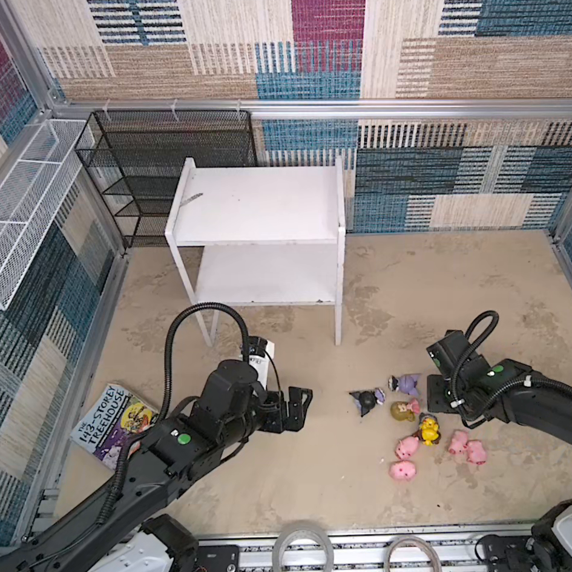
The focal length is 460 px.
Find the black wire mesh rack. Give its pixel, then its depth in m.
(135, 165), 1.097 m
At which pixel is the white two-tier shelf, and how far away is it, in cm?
(290, 239), 76.5 cm
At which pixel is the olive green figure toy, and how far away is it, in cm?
(400, 410), 89.4 cm
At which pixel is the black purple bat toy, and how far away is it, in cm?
(365, 399), 91.7 cm
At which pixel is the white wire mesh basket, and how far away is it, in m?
(0, 242), 0.755 m
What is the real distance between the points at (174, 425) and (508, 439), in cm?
63.4
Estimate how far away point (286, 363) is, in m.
1.043
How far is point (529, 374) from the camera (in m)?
0.621
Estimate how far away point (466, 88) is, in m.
0.964
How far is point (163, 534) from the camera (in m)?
0.657
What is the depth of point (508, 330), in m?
1.055
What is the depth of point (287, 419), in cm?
71.7
